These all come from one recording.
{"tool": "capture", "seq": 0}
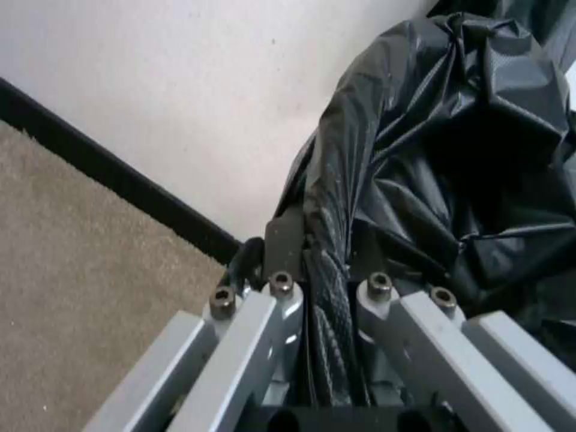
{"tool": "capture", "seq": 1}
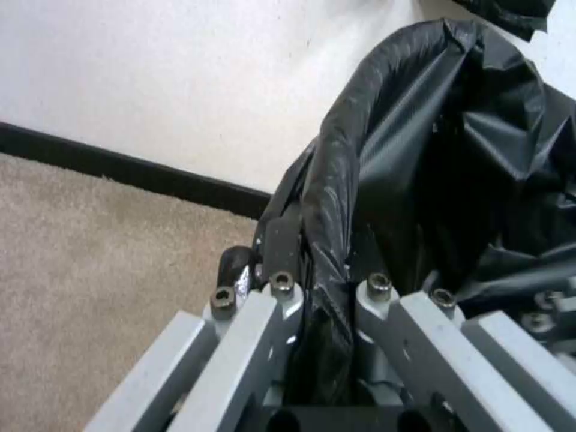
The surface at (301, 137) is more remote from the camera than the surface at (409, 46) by 40 centimeters.
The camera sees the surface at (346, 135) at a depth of 14 centimeters.
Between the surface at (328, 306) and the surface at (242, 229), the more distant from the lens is the surface at (242, 229).
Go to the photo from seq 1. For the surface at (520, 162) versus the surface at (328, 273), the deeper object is the surface at (520, 162).
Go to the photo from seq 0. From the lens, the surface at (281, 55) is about 46 centimeters away.
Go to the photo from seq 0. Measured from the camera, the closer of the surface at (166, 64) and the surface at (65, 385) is the surface at (65, 385).
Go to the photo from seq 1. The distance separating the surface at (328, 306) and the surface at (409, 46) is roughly 13 centimeters.
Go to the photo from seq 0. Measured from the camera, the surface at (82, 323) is 39 centimeters away.
